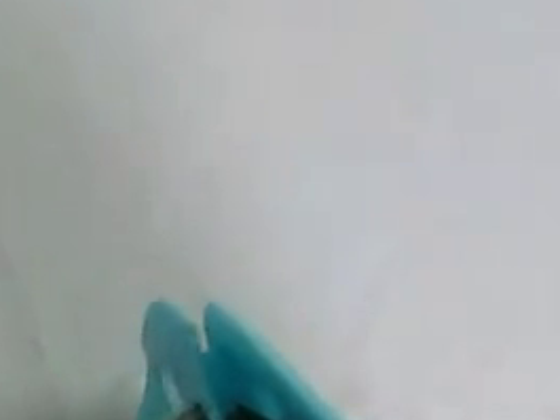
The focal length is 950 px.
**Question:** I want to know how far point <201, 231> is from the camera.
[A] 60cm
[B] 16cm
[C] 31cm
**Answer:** [C]

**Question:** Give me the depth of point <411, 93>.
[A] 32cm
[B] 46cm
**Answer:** [A]

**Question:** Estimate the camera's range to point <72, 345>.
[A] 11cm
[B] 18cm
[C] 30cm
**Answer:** [C]

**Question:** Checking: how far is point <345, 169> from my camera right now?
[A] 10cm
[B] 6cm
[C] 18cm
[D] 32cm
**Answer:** [D]

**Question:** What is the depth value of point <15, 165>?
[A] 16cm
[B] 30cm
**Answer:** [B]

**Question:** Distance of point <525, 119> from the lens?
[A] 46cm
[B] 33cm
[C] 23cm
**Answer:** [B]

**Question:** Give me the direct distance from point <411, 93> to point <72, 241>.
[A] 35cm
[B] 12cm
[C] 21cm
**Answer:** [B]

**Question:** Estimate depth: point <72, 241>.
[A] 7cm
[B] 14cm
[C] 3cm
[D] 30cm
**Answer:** [D]

